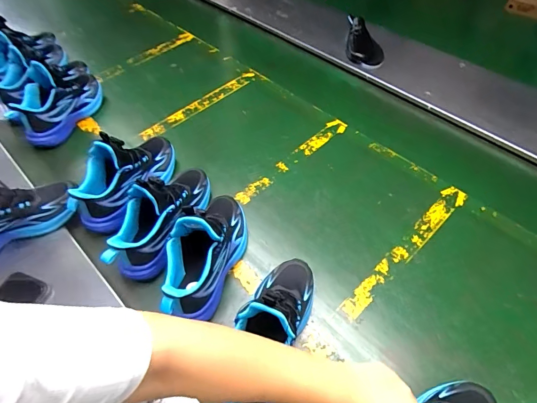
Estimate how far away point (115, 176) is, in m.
0.64
